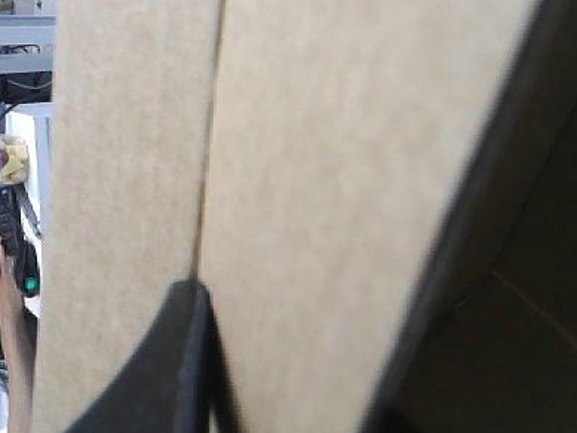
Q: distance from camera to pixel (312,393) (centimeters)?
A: 8.0 centimeters
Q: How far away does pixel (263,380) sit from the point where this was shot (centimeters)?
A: 8.8 centimeters
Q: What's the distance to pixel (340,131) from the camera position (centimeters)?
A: 7.3 centimeters
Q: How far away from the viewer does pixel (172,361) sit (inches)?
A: 3.6 inches
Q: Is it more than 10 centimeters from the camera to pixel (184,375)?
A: no
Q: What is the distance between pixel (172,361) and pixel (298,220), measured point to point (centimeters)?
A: 2.5 centimeters
